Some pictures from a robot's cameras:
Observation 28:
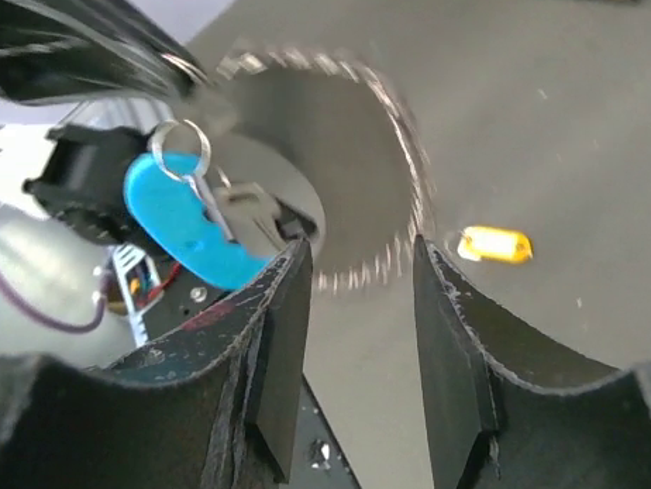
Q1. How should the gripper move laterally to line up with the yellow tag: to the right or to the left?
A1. right

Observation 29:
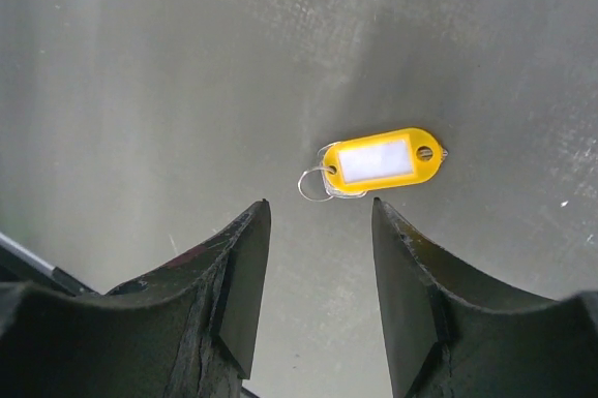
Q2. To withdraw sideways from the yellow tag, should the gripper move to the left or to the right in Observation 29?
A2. left

